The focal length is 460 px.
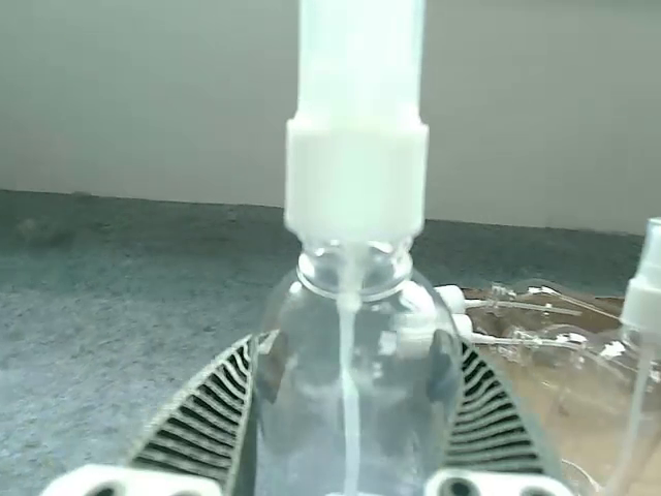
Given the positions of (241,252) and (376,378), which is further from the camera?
(241,252)

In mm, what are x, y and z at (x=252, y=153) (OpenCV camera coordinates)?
(-89, -94, 460)

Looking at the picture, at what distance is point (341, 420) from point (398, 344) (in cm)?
2.0

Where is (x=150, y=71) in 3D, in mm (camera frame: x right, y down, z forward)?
(-174, -160, 424)

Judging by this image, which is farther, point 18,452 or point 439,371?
point 18,452

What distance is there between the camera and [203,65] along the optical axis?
0.419 metres

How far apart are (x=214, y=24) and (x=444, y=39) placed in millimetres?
198

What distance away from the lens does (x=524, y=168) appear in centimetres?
45.4

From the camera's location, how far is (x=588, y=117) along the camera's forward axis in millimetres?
426

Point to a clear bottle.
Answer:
[311,414]

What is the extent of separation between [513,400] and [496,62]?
379 millimetres

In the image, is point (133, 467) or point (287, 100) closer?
point (133, 467)

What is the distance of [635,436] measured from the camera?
19.1cm

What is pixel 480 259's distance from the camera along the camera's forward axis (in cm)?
42.3

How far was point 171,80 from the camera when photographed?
0.427 metres

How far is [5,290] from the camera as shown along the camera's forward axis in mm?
343

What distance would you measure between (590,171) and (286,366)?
444 mm

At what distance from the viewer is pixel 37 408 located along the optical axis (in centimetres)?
25.6
